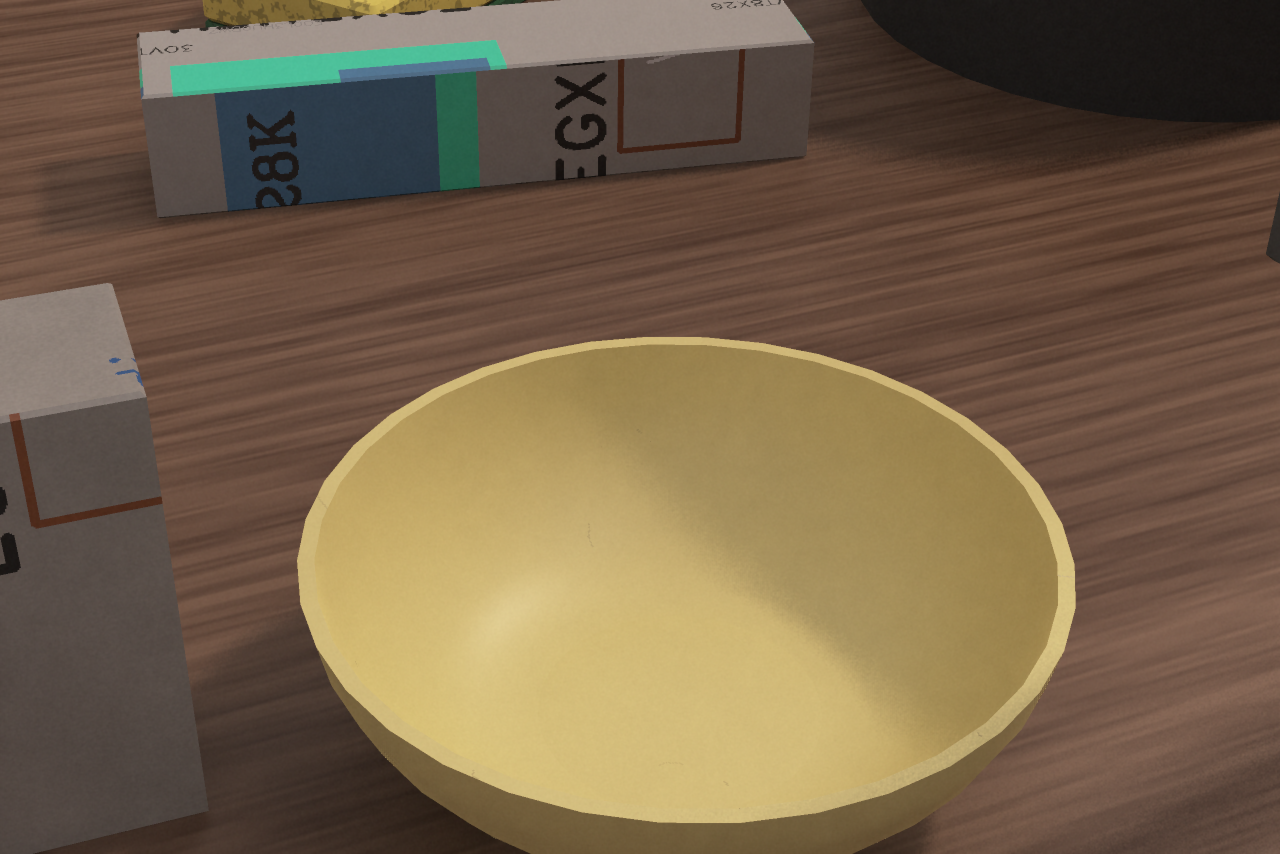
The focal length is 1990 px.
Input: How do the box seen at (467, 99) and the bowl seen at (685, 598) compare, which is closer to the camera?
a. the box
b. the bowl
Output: b
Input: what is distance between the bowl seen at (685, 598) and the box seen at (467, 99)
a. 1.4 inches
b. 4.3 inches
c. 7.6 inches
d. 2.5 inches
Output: c
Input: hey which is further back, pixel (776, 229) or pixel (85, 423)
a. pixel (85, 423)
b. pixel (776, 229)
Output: b
